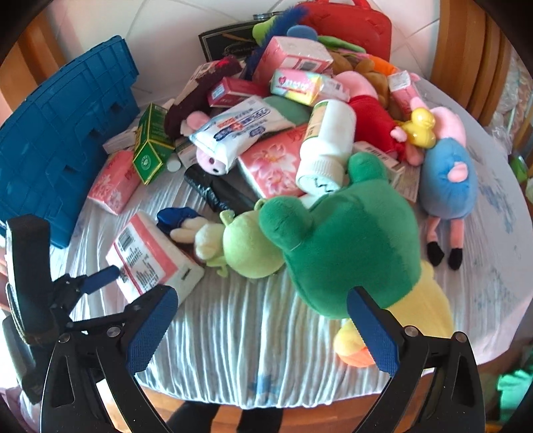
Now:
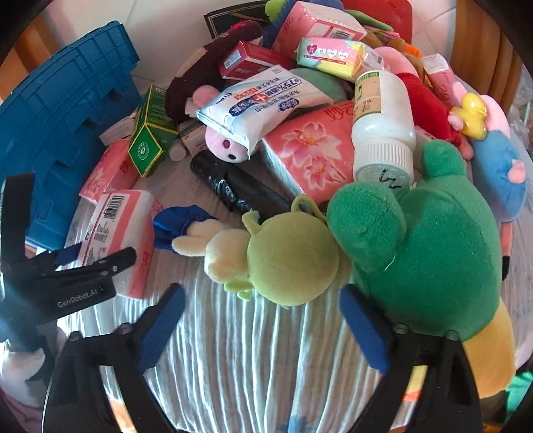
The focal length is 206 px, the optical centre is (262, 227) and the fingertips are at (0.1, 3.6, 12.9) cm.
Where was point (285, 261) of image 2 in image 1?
[249, 245]
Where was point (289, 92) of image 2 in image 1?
[258, 121]
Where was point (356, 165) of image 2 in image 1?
[297, 176]
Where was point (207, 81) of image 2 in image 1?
[198, 107]
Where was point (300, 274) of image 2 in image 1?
[260, 255]
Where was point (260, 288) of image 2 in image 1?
[231, 264]
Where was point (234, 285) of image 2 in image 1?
[214, 261]
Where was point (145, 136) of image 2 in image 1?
[147, 150]
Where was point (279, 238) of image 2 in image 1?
[244, 229]
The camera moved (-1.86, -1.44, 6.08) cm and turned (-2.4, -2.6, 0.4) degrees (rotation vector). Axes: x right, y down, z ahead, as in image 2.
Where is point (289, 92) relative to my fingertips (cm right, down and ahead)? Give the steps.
Match in image 1: (258, 121)
Lens distortion: too large to triangulate
Depth by eye ≈ 15.0 cm
Right of the camera ≈ 2.3 cm
Down from the camera ≈ -11.7 cm
From the fingertips = (right, down, depth) - fingertips = (2.3, -11.7, 15.0) - (0.1, 3.6, 12.9) = (2.2, -15.3, 2.1) cm
If I closed now, would that point be between the fingertips? no
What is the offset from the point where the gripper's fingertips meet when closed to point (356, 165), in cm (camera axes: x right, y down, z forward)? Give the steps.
Match in image 1: (297, 176)
Lens distortion: too large to triangulate
Depth by eye ≈ 11.9 cm
Right of the camera ≈ 6.1 cm
Down from the camera ≈ -4.0 cm
From the fingertips = (right, down, depth) - fingertips = (6.1, -4.0, 11.9) - (0.1, 3.6, 12.9) = (6.0, -7.6, -1.0) cm
If I closed now, would that point be between the fingertips? no
